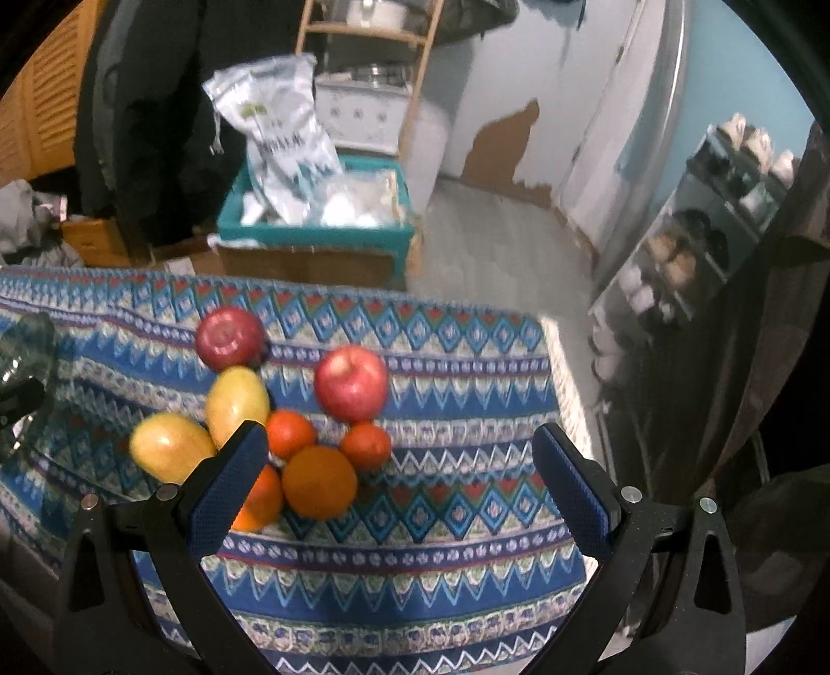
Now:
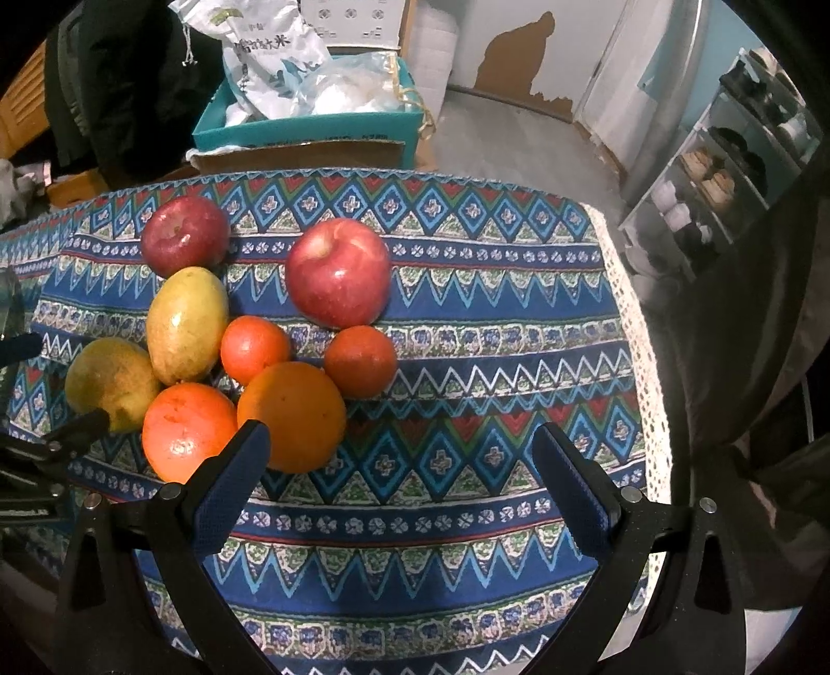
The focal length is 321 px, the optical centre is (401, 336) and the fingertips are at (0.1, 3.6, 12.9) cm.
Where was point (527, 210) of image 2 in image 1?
[492, 329]
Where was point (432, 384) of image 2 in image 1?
[415, 463]
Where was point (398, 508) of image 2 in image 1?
[390, 547]
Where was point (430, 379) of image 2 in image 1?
[413, 460]
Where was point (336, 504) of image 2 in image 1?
[346, 544]
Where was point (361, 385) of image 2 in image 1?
[366, 462]
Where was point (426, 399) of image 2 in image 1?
[410, 474]
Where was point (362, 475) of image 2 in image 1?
[365, 524]
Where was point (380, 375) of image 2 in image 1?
[379, 456]
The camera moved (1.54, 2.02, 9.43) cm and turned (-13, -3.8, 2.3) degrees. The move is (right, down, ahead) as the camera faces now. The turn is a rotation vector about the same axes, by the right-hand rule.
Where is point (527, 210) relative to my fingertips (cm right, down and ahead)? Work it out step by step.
Match in image 1: (492, 329)
Lens distortion: too large to triangulate
Depth: about 27.3 cm
Right of the camera: about 12.0 cm
Down from the camera: about -12.0 cm
Offset = (right, down, depth) - fingertips = (12.0, -12.0, 27.3) - (0.1, 3.6, 12.9) = (11.9, -15.6, 14.4) cm
Would the fingertips close on that exact spot? no
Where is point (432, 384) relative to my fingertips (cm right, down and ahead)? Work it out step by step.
Match in image 1: (415, 463)
Lens distortion: small
Without the rotation = (415, 463) rotated by (13, 3.8, -2.3) degrees = (438, 384)
Parallax in x = 438 - 432 = 6 px, too small to triangulate
Depth: about 22.0 cm
Right of the camera = (x - centre x) * depth / focal length = (432 - 401) * 22.0 / 321 = 2.1 cm
Down from the camera = (y - centre y) * depth / focal length = (384 - 336) * 22.0 / 321 = 3.3 cm
Offset = (right, down, depth) - fingertips = (2.1, 3.3, 22.0) - (0.1, 3.6, 12.9) = (2.0, -0.3, 9.1) cm
Would the fingertips close on that exact spot? no
